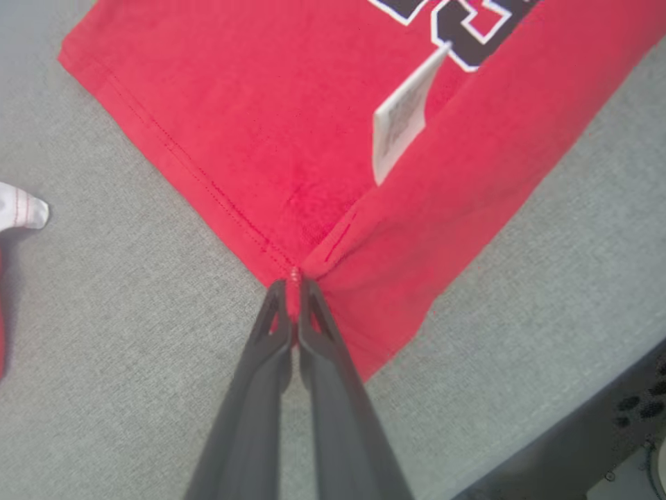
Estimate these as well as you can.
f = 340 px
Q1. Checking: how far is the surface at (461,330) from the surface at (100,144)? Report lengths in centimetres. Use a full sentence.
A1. The actual distance between the surface at (461,330) and the surface at (100,144) is close to 21.6 cm.

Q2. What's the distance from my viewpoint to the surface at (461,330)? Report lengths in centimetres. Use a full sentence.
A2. The range from the camera to the surface at (461,330) is 15.4 cm.

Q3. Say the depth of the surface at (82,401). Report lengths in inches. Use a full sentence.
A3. The surface at (82,401) lies at roughly 6.3 in from the camera.

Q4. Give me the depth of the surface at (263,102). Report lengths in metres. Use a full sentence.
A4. The surface at (263,102) lies at roughly 0.171 m from the camera.

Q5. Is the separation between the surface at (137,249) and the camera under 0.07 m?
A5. no

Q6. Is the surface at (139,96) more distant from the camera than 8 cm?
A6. yes

